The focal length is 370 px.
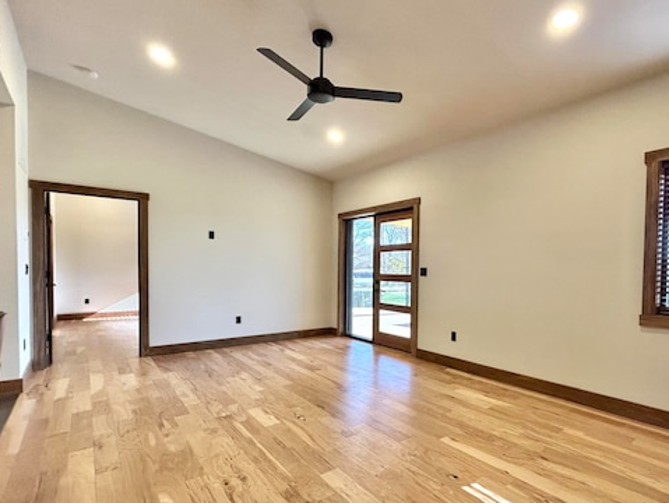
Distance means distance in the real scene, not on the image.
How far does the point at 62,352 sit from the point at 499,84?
628cm

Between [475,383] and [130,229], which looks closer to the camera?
[475,383]

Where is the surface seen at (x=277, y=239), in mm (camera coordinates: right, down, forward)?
(-877, -163, 6164)

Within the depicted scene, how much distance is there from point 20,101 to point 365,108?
3439 mm

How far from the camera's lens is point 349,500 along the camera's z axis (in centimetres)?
180

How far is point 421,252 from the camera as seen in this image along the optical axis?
15.9 feet

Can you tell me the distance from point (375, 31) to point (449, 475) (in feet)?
10.2

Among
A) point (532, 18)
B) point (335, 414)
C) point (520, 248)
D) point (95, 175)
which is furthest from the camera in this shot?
point (95, 175)

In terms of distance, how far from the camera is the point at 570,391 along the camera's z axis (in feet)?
10.1

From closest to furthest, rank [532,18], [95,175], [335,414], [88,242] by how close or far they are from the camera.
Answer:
[532,18], [335,414], [95,175], [88,242]

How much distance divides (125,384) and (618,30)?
5074mm

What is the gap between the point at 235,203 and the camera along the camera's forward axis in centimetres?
582

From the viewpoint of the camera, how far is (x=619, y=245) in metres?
2.86

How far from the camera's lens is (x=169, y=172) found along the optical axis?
5.41 m

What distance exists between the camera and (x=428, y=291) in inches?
185

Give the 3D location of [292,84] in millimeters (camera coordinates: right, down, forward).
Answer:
(-378, -1619, 3861)

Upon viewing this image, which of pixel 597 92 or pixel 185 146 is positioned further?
pixel 185 146

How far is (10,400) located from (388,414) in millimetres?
3342

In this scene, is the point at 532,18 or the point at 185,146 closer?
the point at 532,18

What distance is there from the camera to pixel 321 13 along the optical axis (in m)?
2.88

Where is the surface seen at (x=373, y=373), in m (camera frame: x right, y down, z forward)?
(0.46, 1.39, 4.08)

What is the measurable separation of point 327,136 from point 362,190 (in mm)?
1312

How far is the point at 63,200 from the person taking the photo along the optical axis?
9.17 m
